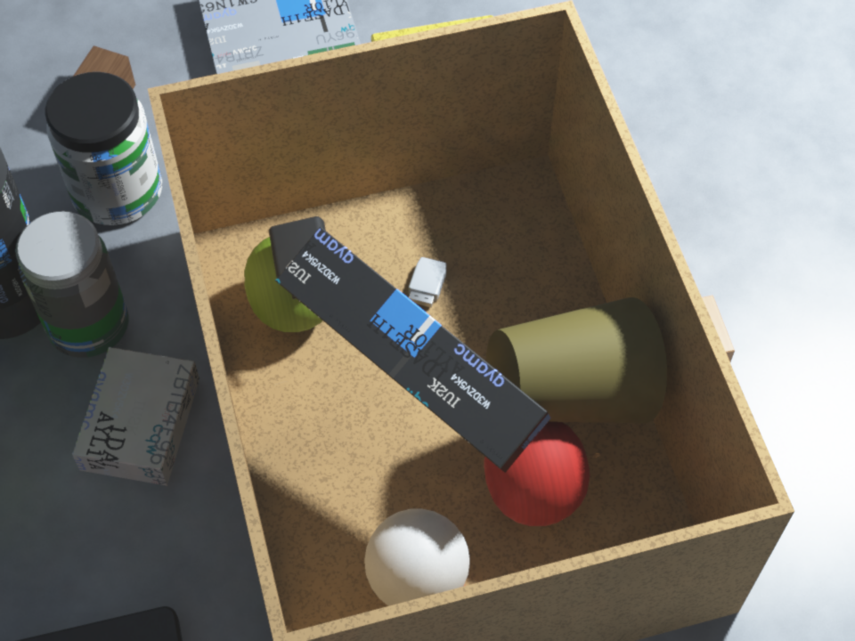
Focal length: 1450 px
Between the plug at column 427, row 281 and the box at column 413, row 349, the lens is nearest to the box.
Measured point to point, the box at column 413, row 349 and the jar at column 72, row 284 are 0.250 metres apart.
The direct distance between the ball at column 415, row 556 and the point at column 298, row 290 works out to 0.181 metres.
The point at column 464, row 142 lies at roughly 1.110 metres from the camera.
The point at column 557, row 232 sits 1.116 metres from the camera.
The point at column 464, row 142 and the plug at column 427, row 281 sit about 0.115 metres from each other.
